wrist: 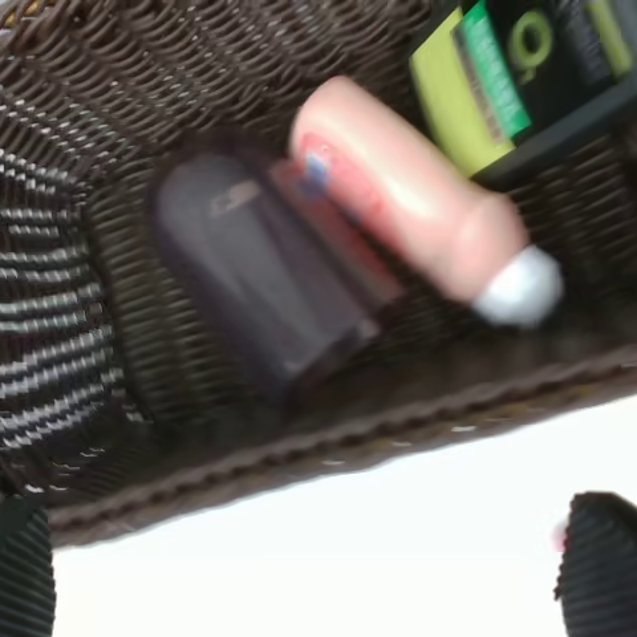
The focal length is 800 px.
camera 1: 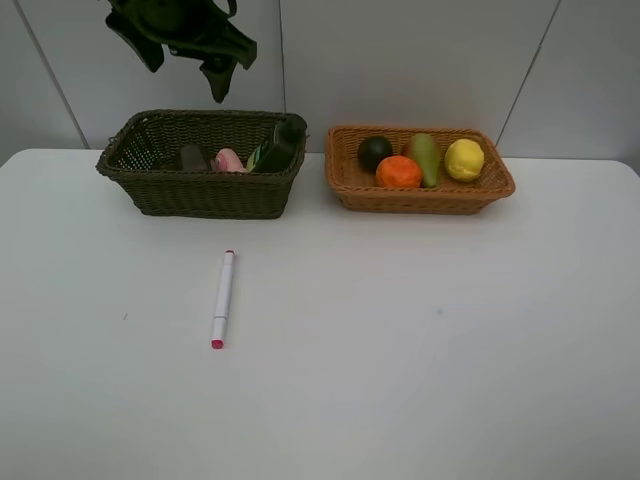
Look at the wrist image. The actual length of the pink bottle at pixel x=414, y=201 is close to 12 centimetres.
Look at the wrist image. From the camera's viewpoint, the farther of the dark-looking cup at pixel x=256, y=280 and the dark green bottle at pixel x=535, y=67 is the dark-looking cup.
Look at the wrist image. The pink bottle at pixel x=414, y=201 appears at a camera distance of 29 centimetres.
